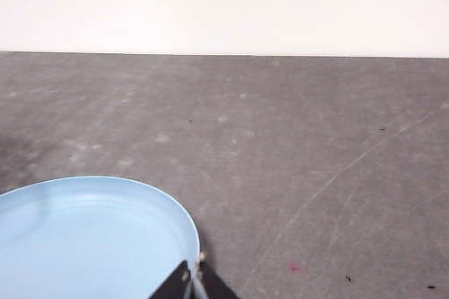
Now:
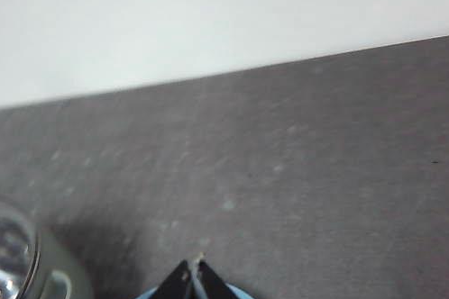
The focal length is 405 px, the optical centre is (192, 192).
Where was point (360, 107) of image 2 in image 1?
[312, 88]
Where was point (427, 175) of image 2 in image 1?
[374, 136]
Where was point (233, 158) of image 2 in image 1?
[177, 108]
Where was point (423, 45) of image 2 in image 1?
[376, 60]
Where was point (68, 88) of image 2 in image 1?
[15, 42]
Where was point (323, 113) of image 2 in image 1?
[276, 88]
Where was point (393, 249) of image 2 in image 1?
[334, 185]
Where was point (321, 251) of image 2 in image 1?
[255, 181]
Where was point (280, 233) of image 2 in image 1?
[214, 164]
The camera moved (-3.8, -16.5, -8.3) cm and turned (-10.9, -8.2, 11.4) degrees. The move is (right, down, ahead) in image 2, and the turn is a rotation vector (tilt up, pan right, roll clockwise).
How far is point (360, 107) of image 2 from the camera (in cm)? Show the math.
Match in image 1: (312, 88)
Lens distortion: small
With the camera's turn undone = (312, 88) rotated by (10.9, 8.2, -11.4) degrees = (356, -39)
Disparity in y = -39 - 107 = -146 px
Pixels from centre = -39 - 192 = -231 px
Depth = (focal length * move down - pixels from centre * move ahead) / disparity = (405 * (-16.5) - (-231) * (-8.3)) / (-146) = (-6682.5 - 1917.3) / (-146) = -8599.8 / (-146) = 58.9 cm
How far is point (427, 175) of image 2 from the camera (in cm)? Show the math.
Match in image 1: (374, 136)
Lens distortion: small
With the camera's turn undone = (374, 136) rotated by (10.9, 8.2, -11.4) degrees = (437, 0)
Disparity in y = 0 - 175 = -175 px
Pixels from centre = 0 - 192 = -192 px
Depth = (focal length * move down - pixels from centre * move ahead) / disparity = (405 * (-16.5) - (-192) * (-8.3)) / (-175) = (-6682.5 - 1593.6) / (-175) = -8276.1 / (-175) = 47.3 cm
